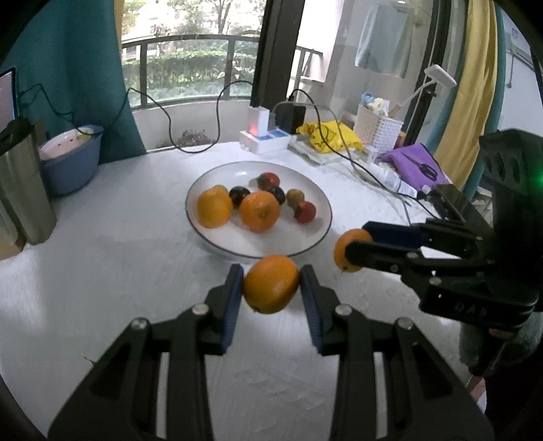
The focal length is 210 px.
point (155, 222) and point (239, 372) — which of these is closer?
point (239, 372)

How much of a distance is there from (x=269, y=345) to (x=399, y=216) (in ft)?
0.984

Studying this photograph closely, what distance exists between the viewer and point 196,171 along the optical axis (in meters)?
0.326

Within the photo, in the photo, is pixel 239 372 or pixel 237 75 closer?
pixel 239 372

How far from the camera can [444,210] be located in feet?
1.075

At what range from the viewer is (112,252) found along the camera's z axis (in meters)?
0.185

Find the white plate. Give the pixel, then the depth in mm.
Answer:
(318,234), 226 mm

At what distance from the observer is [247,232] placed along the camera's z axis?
23.7cm

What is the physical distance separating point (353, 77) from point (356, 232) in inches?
93.91

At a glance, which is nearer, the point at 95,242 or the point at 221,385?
the point at 221,385

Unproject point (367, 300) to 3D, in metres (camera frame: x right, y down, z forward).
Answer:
(0.106, 0.088, 0.196)

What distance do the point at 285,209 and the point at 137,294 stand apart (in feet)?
0.675

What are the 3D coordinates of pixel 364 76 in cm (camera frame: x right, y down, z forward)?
(105.4, -160.2, 173.9)

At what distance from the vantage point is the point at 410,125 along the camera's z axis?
0.796 metres

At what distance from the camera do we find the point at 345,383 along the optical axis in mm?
43

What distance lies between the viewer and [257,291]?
4.10 inches

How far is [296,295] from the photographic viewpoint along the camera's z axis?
19.3 centimetres

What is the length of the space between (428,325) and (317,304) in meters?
0.213
